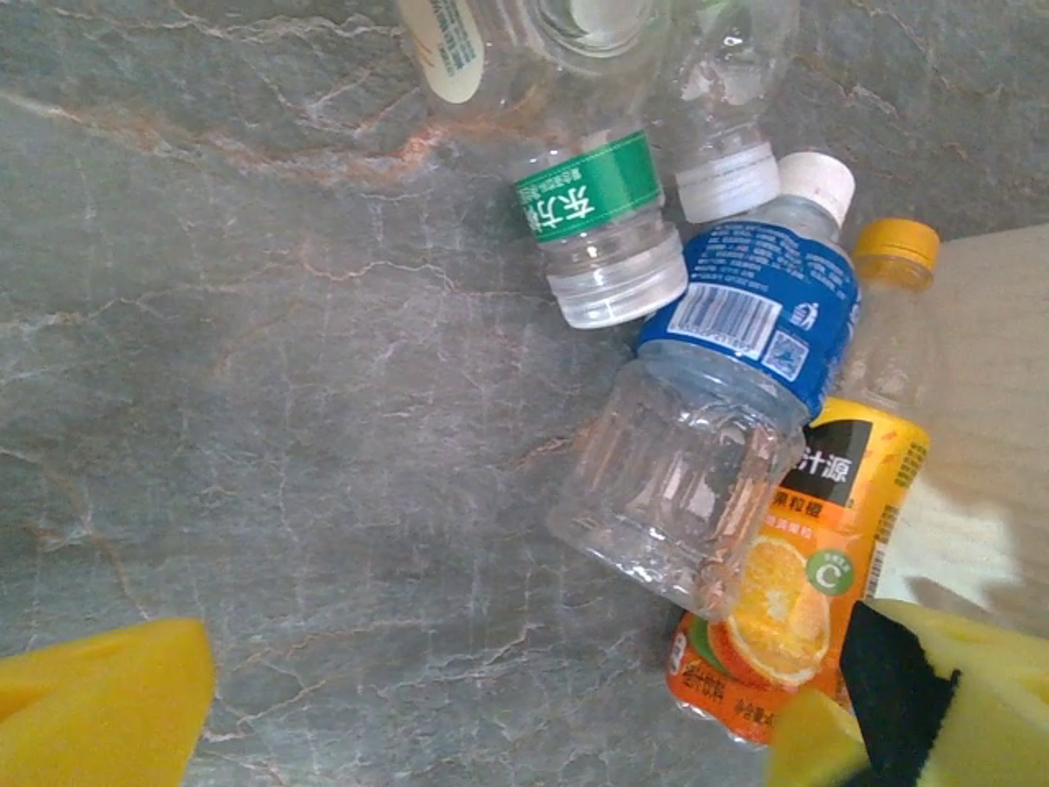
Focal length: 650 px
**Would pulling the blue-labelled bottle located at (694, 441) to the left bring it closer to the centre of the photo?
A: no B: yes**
B

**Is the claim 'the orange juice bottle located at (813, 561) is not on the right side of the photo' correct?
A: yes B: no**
B

